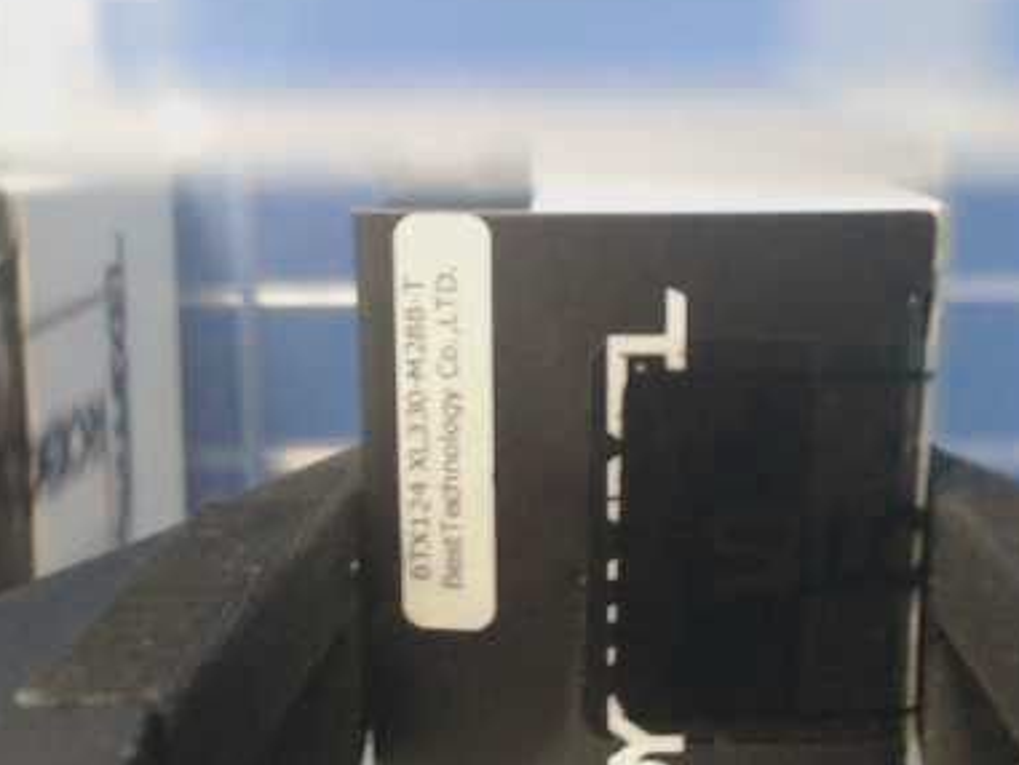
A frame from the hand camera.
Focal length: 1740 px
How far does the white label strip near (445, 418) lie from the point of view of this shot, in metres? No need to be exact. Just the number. 0.14
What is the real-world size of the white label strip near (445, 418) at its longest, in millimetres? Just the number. 34
